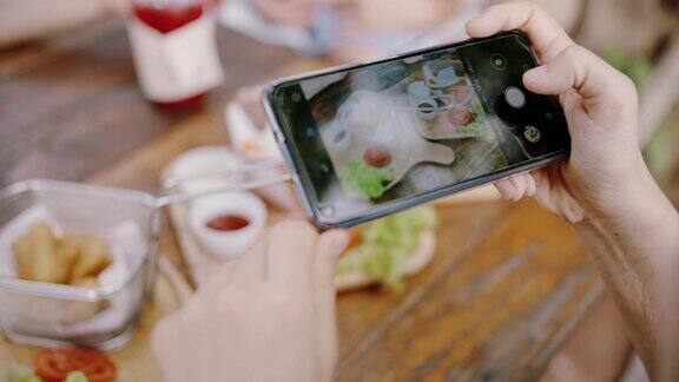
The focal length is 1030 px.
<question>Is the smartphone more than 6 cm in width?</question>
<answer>Yes</answer>
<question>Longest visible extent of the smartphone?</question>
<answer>15.3 cm</answer>
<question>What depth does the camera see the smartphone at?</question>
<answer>56.5 cm</answer>
